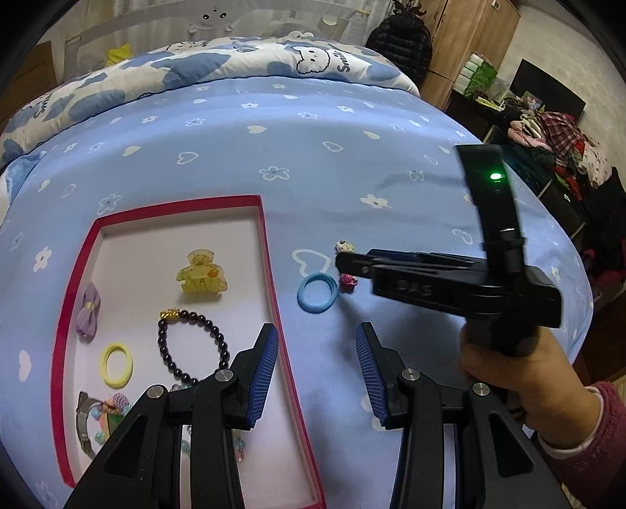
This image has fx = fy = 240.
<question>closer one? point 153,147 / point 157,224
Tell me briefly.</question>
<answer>Looks like point 157,224.</answer>
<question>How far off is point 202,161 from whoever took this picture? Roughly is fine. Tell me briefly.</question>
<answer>The depth is 30cm.</answer>
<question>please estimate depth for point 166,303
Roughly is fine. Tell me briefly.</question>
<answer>Depth: 18cm.</answer>
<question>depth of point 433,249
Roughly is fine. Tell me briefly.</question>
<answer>28cm.</answer>
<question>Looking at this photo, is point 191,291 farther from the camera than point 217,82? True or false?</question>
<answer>False</answer>
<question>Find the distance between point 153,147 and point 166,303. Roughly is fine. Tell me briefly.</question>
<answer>That's roughly 32cm.</answer>
